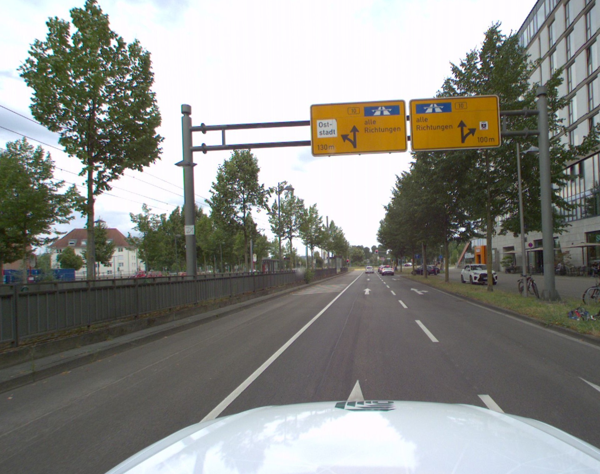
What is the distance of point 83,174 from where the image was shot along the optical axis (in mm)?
8526

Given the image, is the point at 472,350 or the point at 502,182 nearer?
the point at 472,350

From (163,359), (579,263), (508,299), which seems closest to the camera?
(163,359)

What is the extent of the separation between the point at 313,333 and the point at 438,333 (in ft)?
9.29

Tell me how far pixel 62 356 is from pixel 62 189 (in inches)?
689

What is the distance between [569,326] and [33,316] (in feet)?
33.5

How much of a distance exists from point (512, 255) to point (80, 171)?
166 ft

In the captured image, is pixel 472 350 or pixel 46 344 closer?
pixel 472 350

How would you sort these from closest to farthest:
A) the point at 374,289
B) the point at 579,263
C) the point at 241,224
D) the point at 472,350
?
the point at 472,350
the point at 241,224
the point at 374,289
the point at 579,263

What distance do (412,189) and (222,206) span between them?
44.4 ft

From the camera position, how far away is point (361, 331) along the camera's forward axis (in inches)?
318

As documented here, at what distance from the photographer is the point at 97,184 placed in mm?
9284

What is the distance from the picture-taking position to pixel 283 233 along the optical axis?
28.2 m

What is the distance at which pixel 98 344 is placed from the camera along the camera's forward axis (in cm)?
727

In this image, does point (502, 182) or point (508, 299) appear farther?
point (502, 182)

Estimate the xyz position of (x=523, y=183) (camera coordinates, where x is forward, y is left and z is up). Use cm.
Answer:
(1646, -1110, 268)

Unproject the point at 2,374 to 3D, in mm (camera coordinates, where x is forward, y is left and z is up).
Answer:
(5489, 3935, -1872)

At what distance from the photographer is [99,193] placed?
898cm

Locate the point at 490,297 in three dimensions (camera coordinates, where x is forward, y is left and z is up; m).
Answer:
(12.99, -7.52, -2.32)

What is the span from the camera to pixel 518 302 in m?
11.1

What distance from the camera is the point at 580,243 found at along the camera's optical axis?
25.6 metres

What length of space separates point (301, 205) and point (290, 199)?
990 mm

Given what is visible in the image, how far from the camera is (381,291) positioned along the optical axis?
21.1 meters
